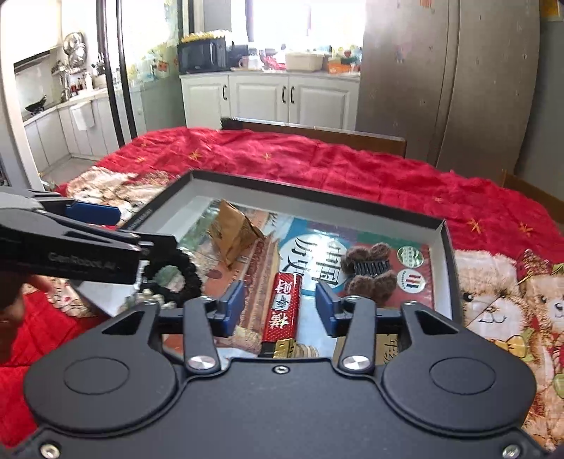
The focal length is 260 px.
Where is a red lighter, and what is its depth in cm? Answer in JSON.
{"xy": [282, 311], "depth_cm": 19.2}
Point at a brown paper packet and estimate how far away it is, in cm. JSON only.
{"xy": [233, 233], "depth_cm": 23.1}
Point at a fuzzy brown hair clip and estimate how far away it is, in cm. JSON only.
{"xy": [368, 268], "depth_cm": 20.2}
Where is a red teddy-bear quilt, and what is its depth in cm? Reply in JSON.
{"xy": [458, 198], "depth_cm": 34.3}
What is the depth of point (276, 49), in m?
1.691
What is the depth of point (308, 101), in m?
1.532
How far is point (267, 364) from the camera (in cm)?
5.7
